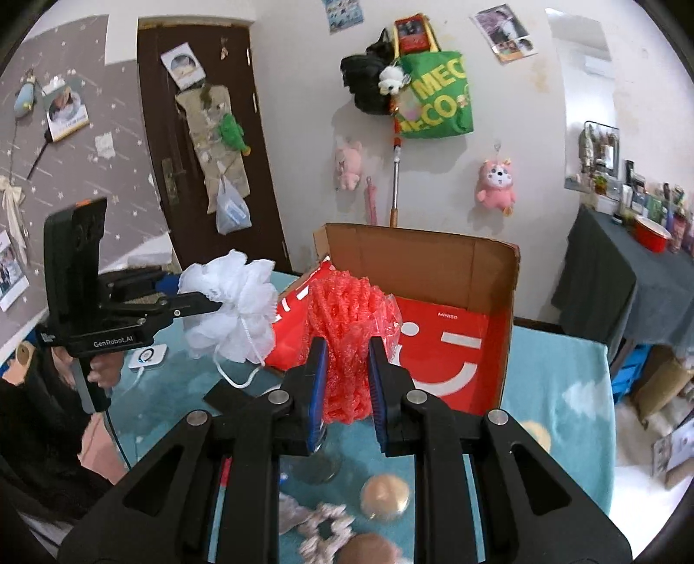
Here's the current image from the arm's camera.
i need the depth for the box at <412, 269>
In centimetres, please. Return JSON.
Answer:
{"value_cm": 46.6}
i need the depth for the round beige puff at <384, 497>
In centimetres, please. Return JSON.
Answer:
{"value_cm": 15.9}
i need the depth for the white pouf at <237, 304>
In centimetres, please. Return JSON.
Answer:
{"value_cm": 19.1}
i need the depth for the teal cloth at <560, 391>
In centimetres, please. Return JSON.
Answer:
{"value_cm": 26.1}
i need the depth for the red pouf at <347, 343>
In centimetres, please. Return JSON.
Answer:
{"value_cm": 12.1}
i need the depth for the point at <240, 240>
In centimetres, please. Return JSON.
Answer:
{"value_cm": 161.3}
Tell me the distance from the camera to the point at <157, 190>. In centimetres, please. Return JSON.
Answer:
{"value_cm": 105.7}
